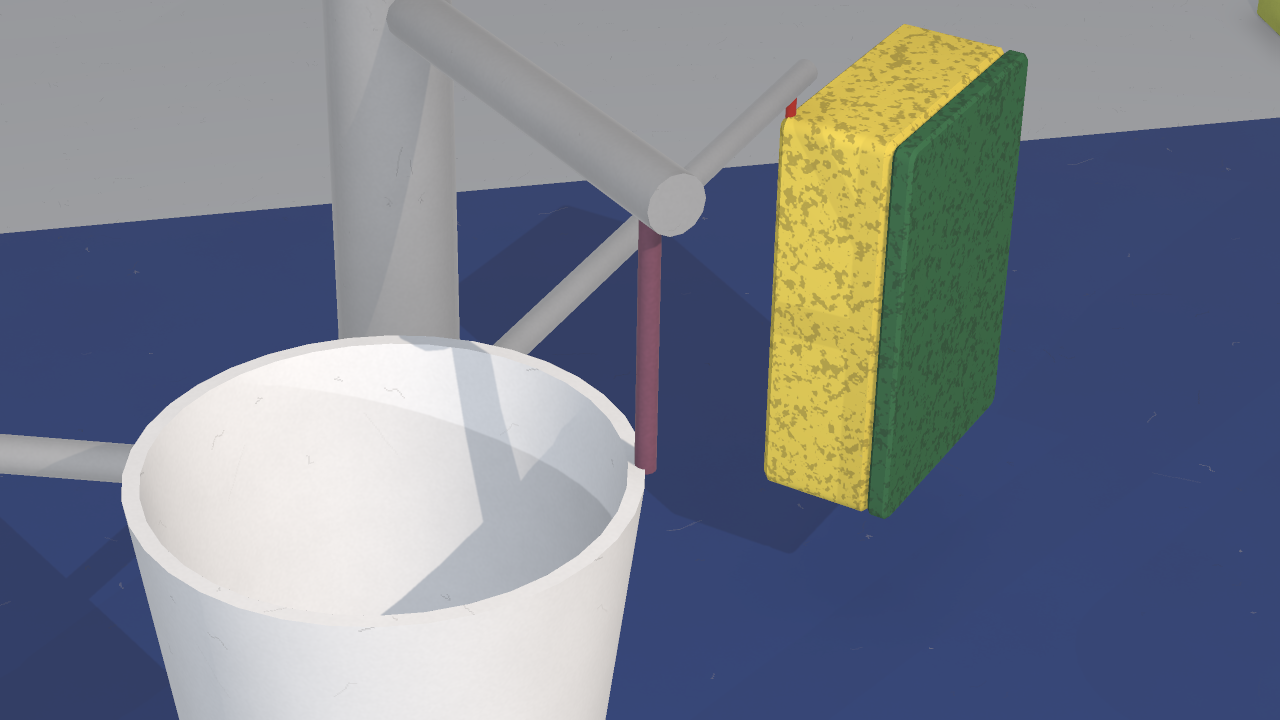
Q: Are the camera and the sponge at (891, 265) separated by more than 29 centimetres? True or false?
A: True.
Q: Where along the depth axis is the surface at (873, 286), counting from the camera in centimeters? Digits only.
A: 69.4
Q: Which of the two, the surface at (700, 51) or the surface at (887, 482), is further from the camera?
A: surface at (700, 51)
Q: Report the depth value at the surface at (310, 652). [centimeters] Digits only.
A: 42.0
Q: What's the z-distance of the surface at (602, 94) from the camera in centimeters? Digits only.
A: 264.6
